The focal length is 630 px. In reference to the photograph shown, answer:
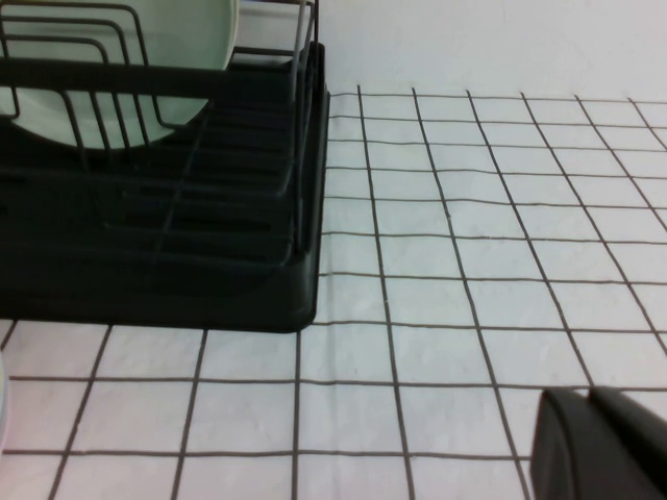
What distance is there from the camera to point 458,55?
581 millimetres

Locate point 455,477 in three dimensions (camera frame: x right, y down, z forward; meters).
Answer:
(0.061, 0.104, 0.297)

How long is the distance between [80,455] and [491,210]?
12.20 inches

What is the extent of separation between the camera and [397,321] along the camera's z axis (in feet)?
1.202

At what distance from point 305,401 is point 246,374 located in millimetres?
35

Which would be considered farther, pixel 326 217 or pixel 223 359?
pixel 326 217

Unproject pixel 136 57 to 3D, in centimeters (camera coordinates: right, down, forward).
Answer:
(-13.6, -14.4, 45.6)

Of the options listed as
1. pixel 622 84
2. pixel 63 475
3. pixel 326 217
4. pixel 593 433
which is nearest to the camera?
pixel 593 433

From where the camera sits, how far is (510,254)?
1.376ft

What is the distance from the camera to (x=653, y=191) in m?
0.490

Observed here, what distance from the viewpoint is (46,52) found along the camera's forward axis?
1.459 ft

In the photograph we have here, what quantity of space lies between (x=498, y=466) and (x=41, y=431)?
218 mm

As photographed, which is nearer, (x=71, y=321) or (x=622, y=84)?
(x=71, y=321)

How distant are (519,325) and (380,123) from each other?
242mm

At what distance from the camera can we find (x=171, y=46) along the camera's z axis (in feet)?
1.480

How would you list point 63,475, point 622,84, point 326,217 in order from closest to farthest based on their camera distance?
point 63,475
point 326,217
point 622,84

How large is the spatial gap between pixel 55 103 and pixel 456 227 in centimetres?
28.5

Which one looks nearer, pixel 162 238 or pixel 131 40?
pixel 162 238

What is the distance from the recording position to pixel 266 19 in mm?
546

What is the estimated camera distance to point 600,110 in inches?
23.06

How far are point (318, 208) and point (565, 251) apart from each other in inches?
6.63

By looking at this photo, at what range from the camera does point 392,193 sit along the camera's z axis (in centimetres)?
46.4

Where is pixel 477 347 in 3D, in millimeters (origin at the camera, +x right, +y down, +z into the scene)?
(86, 51, 356)
